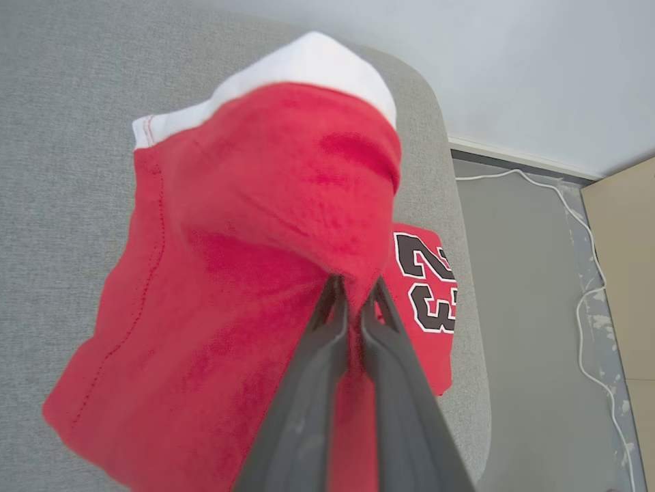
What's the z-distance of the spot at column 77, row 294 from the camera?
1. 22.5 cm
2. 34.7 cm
1
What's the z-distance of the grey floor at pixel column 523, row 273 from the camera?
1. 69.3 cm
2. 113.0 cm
1
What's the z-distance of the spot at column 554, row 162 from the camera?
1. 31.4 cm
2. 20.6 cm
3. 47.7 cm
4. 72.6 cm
4
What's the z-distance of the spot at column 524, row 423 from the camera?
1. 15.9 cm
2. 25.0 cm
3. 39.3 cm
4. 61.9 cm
4
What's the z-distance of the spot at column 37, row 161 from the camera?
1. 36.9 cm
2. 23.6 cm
2
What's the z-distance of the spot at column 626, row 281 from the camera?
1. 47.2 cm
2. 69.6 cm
2
